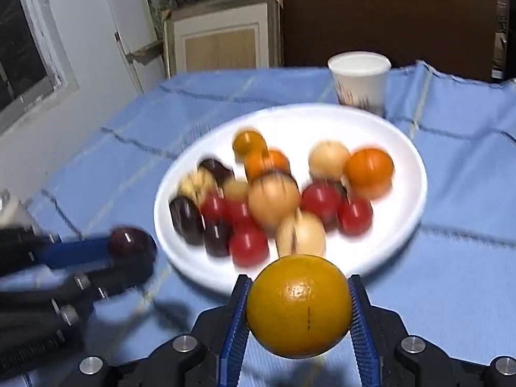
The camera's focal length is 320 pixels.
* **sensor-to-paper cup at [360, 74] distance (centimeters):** 33.3
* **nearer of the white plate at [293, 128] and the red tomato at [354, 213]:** red tomato
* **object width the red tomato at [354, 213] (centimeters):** 2.8
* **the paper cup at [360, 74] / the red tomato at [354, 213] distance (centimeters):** 17.2
